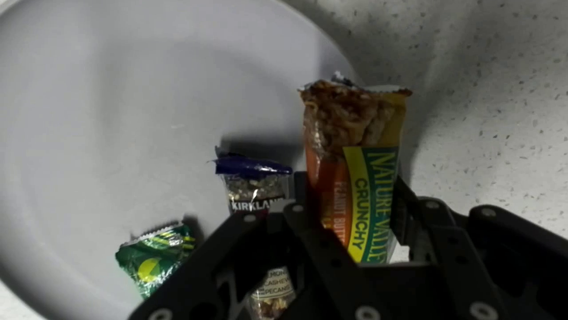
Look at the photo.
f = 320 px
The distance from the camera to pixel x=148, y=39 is 16.6 centimetres.
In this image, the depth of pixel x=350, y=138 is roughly 13.3 centimetres.
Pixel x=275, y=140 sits 18.9 centimetres from the camera.
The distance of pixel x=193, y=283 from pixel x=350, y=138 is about 8.1 centimetres.
